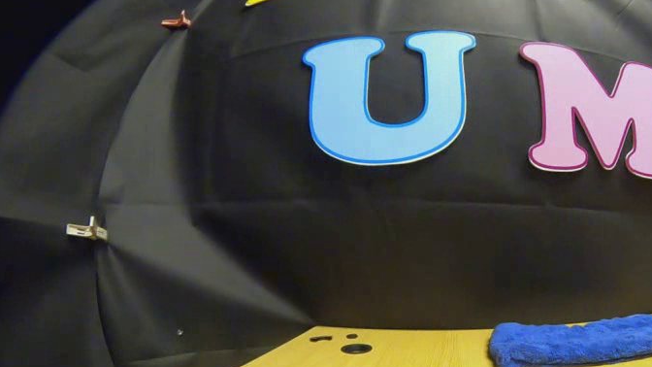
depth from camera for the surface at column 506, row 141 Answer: 19.0 inches from the camera.
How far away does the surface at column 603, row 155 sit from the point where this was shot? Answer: I'd say 16.1 inches.
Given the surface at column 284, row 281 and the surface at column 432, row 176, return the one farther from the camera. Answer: The surface at column 284, row 281 is the more distant one.
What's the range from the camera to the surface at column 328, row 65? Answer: The depth is 23.2 inches.
